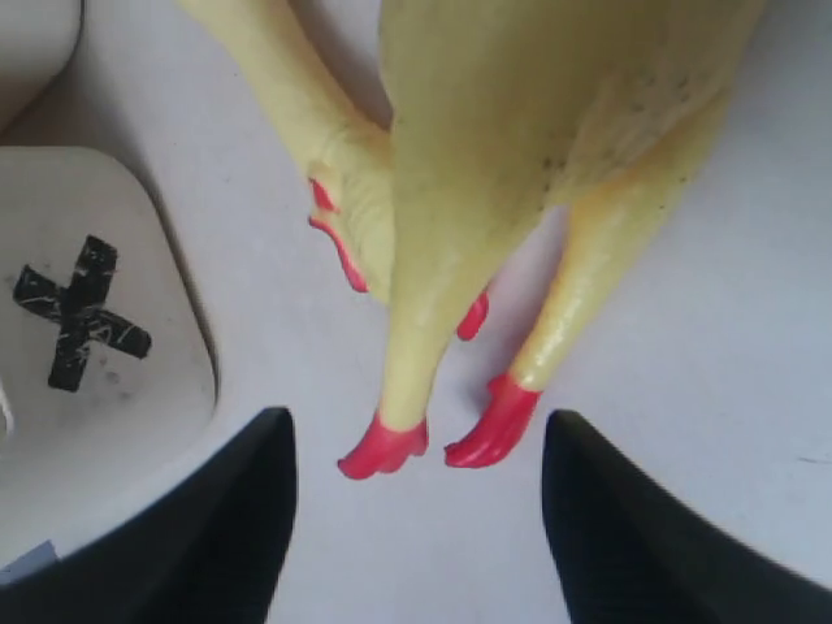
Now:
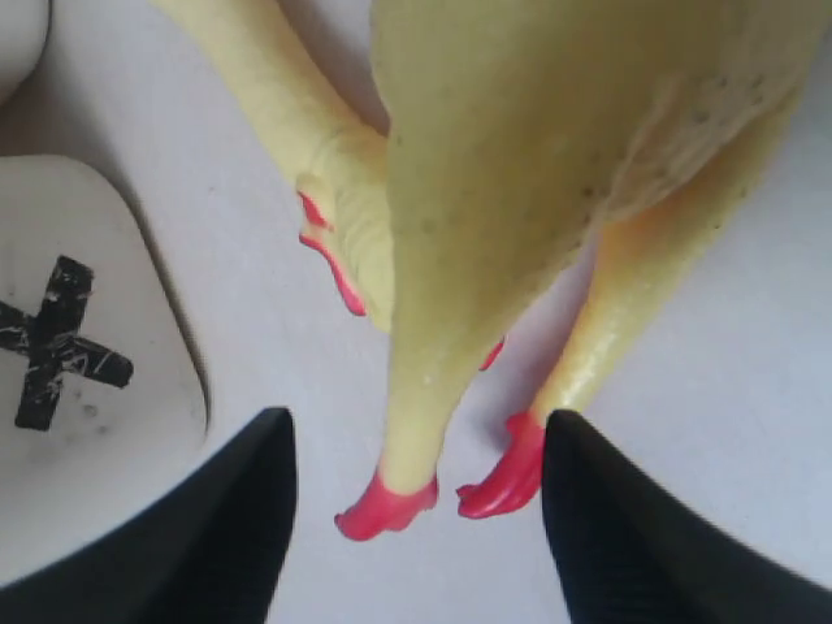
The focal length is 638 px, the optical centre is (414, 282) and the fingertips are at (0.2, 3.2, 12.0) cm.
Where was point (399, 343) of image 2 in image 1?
[397, 297]
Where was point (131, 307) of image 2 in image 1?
[151, 287]
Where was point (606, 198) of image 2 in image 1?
[563, 170]
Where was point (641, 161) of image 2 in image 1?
[590, 141]
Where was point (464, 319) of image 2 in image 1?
[452, 270]
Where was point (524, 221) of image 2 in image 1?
[497, 187]
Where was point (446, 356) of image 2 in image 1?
[436, 303]
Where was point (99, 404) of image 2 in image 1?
[121, 372]
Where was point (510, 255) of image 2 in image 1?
[487, 216]
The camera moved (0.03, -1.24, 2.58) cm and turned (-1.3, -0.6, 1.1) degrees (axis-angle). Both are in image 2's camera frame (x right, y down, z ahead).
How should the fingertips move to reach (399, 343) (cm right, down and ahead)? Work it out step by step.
In image 1: (397, 297)
Lens distortion: small
Without the rotation = (397, 297) rotated by (1.3, 0.6, -1.1) degrees = (404, 283)
Shift in y = 283 - 343 = -60 px
Pixels from centre = 283 - 282 = 1 px
Depth = (focal length * move down - pixels from centre * move ahead) / shift = (638 * (-1.24) - 1 * 2.58) / (-60) = (-791.12 - 2.58) / (-60) = -793.7 / (-60) = 13.2 cm
Right of the camera = (x - centre x) * depth / focal length = (399 - 414) * 13.2 / 638 = -0.3 cm
Down from the camera = (y - centre y) * depth / focal length = (343 - 282) * 13.2 / 638 = 1.3 cm
Offset = (right, down, depth) - fingertips = (-0.3, 1.3, 13.2) - (0.2, 3.2, 12.0) = (-0.5, -1.9, 1.2) cm
Would the fingertips close on that exact spot? no
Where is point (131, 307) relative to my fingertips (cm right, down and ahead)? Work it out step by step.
In image 1: (151, 287)
Lens distortion: small
Without the rotation = (151, 287) rotated by (1.3, 0.6, -1.1) degrees = (159, 277)
Shift in y = 277 - 307 = -30 px
Pixels from centre = 277 - 282 = -5 px
Depth = (focal length * move down - pixels from centre * move ahead) / shift = (638 * (-1.24) - (-5) * 2.58) / (-30) = (-791.12 - (-12.9)) / (-30) = -778.22 / (-30) = 25.9 cm
Right of the camera = (x - centre x) * depth / focal length = (131 - 414) * 25.9 / 638 = -11.5 cm
Down from the camera = (y - centre y) * depth / focal length = (307 - 282) * 25.9 / 638 = 1.0 cm
Offset = (right, down, depth) - fingertips = (-11.5, 1.0, 25.9) - (0.2, 3.2, 12.0) = (-11.7, -2.2, 13.9) cm
Would the fingertips close on that exact spot? no
